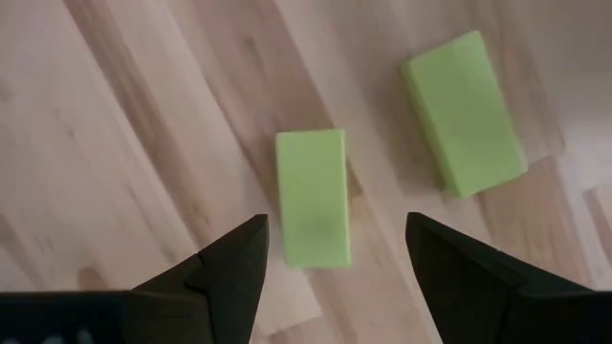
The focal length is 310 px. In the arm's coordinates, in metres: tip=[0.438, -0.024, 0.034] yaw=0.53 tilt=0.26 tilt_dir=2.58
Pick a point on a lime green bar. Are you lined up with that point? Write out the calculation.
Lime green bar: at (313, 195)
Going straight down, the gripper lands at: (344, 205)
Gap right in the image ≈ -0.014 m
Gap up in the image ≈ 0.004 m
Image right, in the arm's axes = (cos(yaw), sin(yaw)) = (cos(0.53), sin(0.53)) = (0.863, 0.506)
Image up, in the arm's axes = (-sin(yaw), cos(yaw)) = (-0.506, 0.863)
Move = gap right × image right + gap up × image up = -0.014 × (0.863, 0.506) + 0.004 × (-0.506, 0.863) = (-0.014, -0.004) m
New position = tip + move = (0.438, -0.024) + (-0.014, -0.004) = (0.424, -0.028) m
Distance to move = √((-0.014)² + (-0.004)²) = 0.015 m
Lined up (within 0.02 m)? 0.015 < 0.02, so yes
